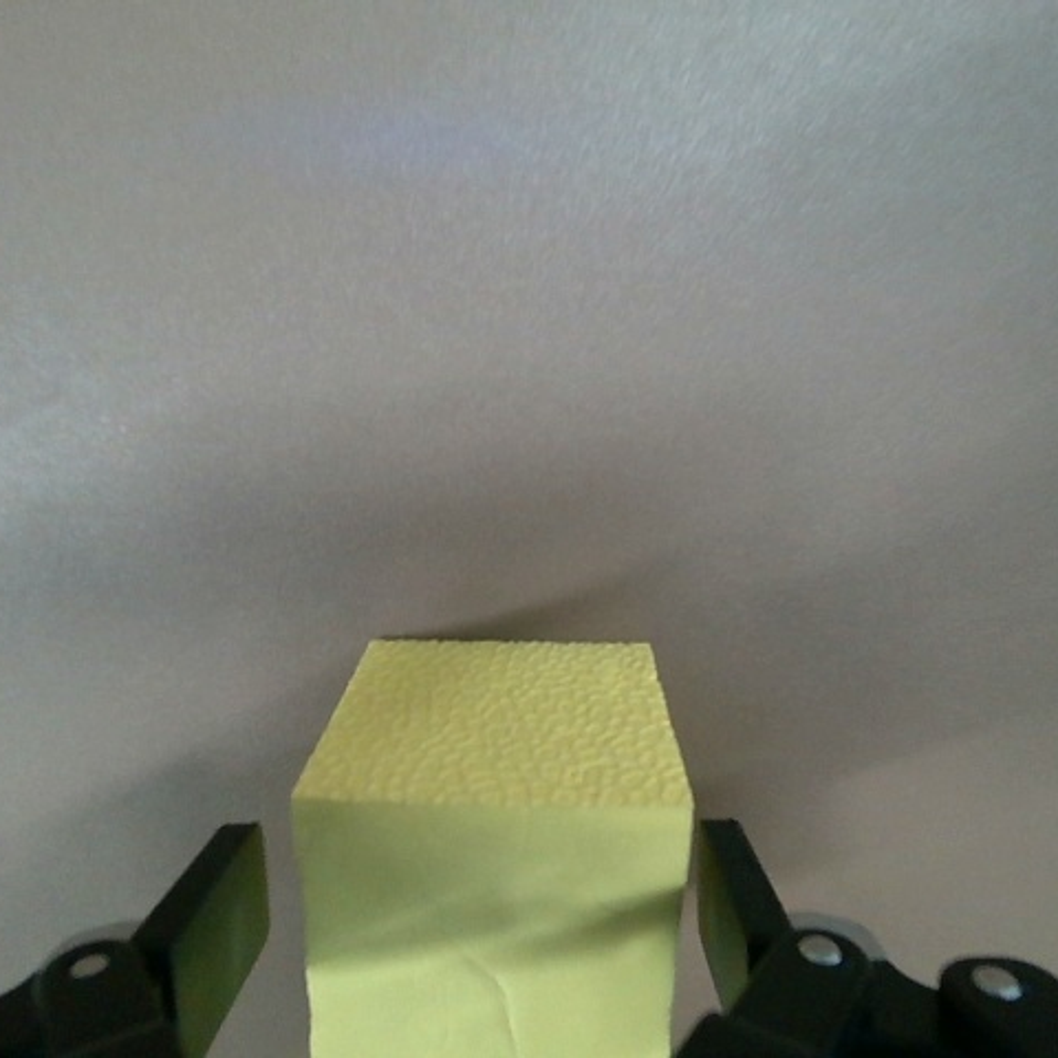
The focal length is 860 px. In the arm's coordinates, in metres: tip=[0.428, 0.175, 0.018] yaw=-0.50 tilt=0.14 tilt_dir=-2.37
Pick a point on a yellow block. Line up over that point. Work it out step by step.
Yellow block: pixel (492, 884)
Going straight down, the gripper lands at: (482, 842)
Gap right in the image ~ 0.005 m
Gap up in the image ~ 0.015 m, ignoring height (the point only appears below the landing spot because of the viewpoint)
Image right, in the arm's axes = (cos(yaw), sin(yaw)) = (cos(-0.50), sin(-0.50)) = (0.878, -0.479)
Image up, in the arm's axes = (-sin(yaw), cos(yaw)) = (0.479, 0.878)
Move = gap right * image right + gap up * image up = 0.005 * (0.878, -0.479) + 0.015 * (0.479, 0.878) = (0.012, 0.011) m
New position = tip + move = (0.428, 0.175) + (0.012, 0.011) = (0.440, 0.186) m
Length of the move = sqrt(0.012**2 + 0.011**2) = 0.016 m
Lined up to begin with (within 0.02 m)? 0.016 < 0.02, so yes
